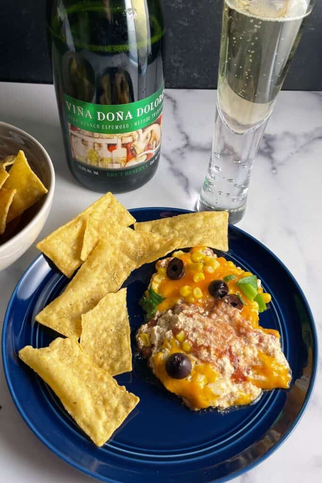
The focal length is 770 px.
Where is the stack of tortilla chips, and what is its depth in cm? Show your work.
Position in the image: (104, 304)
Endpoints: (67, 411), (133, 218)
Span in the image = sqrt((133 - 67)**2 + (411 - 218)**2) = 204 px
True span ~ 14.1 cm
Distance = focal length * true span / span in the image = 770 * 14.1 / 204 = 53.2 cm
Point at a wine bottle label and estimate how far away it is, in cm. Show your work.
Position in the image: (115, 136)
Endpoints: (69, 138), (160, 132)
Span in the image = sqrt((160 - 69)**2 + (138 - 132)**2) = 91 px
True span ~ 7.0 cm
Distance = focal length * true span / span in the image = 770 * 7.0 / 91 = 59.2 cm
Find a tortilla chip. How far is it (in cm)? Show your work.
Position in the image: (81, 387)
Endpoints: (26, 345), (120, 424)
Span in the image = sqrt((120 - 26)**2 + (424 - 345)**2) = 123 px
True span ~ 7.8 cm
Distance = focal length * true span / span in the image = 770 * 7.8 / 123 = 48.8 cm
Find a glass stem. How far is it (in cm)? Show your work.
Position in the image: (229, 168)
Endpoints: (220, 210), (237, 133)
Span in the image = sqrt((237 - 220)**2 + (210 - 133)**2) = 79 px
True span ~ 6.3 cm
Distance = focal length * true span / span in the image = 770 * 6.3 / 79 = 61.4 cm
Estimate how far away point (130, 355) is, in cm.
50.8
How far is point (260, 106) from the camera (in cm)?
54.4
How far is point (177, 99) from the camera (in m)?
0.747
